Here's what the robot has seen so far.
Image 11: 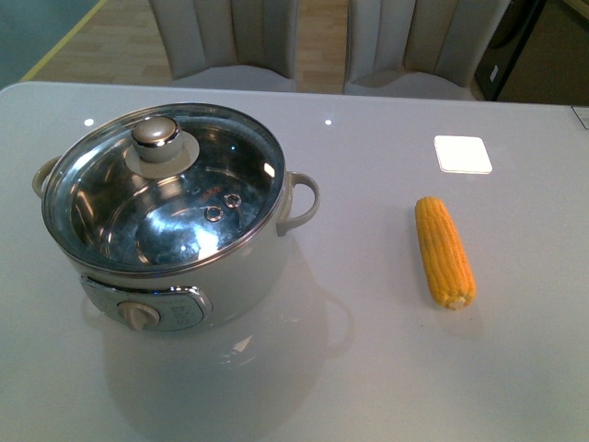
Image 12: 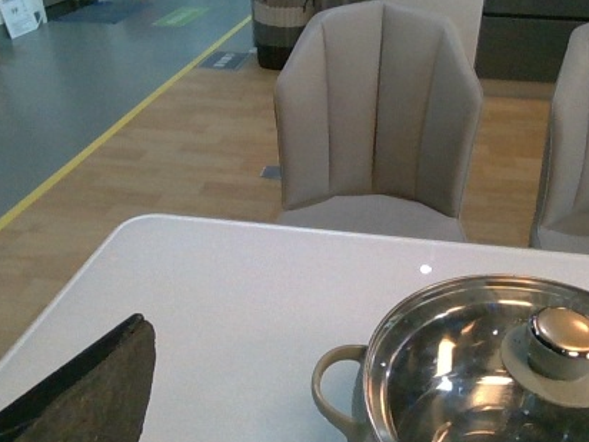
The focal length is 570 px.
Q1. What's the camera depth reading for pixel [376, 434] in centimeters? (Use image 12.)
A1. about 33.8 centimetres

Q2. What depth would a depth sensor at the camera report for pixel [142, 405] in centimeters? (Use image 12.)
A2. about 9.7 centimetres

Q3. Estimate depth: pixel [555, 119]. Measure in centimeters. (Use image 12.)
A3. about 121.5 centimetres

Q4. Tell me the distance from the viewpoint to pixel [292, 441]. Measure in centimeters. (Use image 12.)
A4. about 49.9 centimetres

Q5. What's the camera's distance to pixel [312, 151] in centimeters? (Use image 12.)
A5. about 142.4 centimetres

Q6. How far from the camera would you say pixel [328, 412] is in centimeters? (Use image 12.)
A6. about 37.5 centimetres

